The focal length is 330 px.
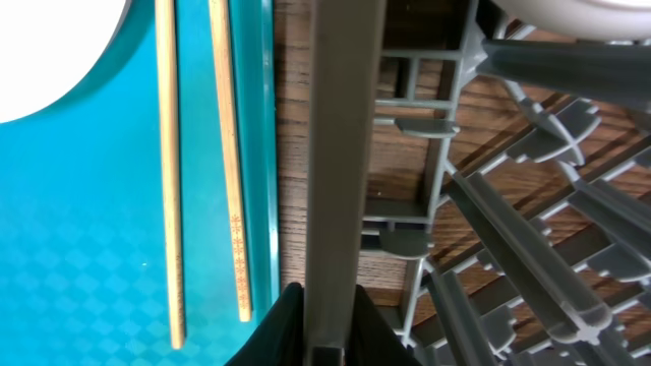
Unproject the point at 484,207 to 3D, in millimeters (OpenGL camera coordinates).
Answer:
(60, -10, -123)

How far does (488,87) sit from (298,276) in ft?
0.421

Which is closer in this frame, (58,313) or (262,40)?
(262,40)

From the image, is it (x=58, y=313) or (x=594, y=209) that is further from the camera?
(x=58, y=313)

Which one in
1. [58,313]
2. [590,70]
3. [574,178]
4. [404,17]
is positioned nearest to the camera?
[590,70]

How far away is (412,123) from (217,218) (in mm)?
104

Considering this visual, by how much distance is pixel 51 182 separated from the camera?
161 millimetres

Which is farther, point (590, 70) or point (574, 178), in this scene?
point (574, 178)

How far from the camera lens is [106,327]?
7.89 inches

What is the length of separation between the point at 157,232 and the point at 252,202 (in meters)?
0.056

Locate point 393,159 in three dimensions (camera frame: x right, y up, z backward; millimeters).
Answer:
(32, 10, -152)

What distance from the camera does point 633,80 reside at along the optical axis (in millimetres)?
61

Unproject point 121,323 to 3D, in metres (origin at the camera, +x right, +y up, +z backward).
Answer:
(-0.122, -0.086, -0.198)

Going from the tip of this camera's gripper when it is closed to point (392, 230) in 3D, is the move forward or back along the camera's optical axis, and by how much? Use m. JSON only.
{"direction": "forward", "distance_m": 0.058}

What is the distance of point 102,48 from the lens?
0.392 ft

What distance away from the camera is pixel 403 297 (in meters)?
0.182

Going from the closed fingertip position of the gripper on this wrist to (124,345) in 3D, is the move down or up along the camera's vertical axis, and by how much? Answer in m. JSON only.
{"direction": "down", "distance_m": 0.068}

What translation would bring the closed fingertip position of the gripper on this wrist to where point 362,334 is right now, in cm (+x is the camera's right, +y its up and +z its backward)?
(0.8, 0.5, 3.0)

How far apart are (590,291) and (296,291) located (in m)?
0.072

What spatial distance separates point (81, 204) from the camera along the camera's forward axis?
0.545ft

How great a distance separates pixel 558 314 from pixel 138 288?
19.7 centimetres

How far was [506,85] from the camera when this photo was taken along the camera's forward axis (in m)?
0.135

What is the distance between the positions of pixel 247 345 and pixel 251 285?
0.405 ft

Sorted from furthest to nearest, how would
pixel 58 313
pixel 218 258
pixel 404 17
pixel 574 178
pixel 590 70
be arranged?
1. pixel 58 313
2. pixel 218 258
3. pixel 574 178
4. pixel 404 17
5. pixel 590 70

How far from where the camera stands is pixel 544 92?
0.135 m

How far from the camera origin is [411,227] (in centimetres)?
15.4

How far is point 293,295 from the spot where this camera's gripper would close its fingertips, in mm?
15
